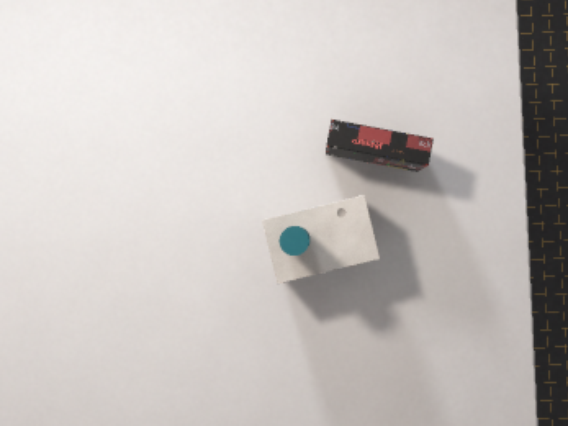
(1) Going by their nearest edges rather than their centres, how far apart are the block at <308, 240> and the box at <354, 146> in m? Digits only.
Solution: 0.032
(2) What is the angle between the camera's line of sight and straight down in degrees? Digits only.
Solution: 3
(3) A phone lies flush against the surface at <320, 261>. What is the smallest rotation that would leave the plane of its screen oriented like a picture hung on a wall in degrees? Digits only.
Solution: 90
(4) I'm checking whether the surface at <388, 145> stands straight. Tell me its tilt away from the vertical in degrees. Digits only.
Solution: 90
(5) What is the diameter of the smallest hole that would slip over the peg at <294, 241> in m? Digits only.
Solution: 0.021
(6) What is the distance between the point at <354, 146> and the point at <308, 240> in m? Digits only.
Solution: 0.098
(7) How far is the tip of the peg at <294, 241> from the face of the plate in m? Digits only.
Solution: 0.054
